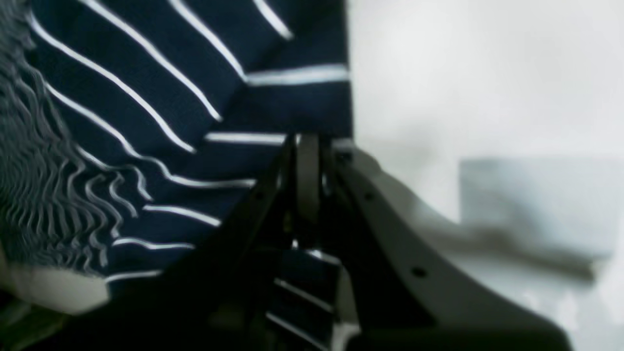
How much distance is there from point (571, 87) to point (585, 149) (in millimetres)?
18

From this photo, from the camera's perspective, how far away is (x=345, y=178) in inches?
3.48

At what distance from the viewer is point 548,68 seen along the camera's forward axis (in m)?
0.074

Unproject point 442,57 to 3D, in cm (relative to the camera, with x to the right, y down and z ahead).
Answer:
(4.1, -3.7, 8.4)

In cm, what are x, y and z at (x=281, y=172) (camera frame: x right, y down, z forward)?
(-1.1, -0.1, 9.2)

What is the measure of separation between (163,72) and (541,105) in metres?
0.166

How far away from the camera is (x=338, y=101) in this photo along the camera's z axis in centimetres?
10.2

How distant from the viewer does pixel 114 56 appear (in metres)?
0.154

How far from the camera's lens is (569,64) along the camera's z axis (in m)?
0.072

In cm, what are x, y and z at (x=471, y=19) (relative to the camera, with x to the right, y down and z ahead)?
(4.7, -4.7, 7.9)

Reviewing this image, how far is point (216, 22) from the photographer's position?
12.0cm

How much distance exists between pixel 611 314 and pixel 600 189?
0.133 ft

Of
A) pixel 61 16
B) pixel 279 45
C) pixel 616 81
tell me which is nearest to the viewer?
pixel 616 81

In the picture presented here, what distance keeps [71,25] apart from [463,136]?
0.221 meters

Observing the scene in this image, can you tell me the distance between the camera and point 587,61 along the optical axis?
0.070 metres

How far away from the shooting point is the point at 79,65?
0.543ft

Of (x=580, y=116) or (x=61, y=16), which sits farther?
(x=61, y=16)

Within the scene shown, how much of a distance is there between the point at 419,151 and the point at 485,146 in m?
0.020

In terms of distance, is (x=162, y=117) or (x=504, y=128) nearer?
(x=504, y=128)

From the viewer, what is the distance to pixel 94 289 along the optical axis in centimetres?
23.0

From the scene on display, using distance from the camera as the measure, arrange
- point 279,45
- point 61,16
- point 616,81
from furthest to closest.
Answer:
1. point 61,16
2. point 279,45
3. point 616,81

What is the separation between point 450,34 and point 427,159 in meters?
0.039

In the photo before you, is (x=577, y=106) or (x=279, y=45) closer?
(x=577, y=106)
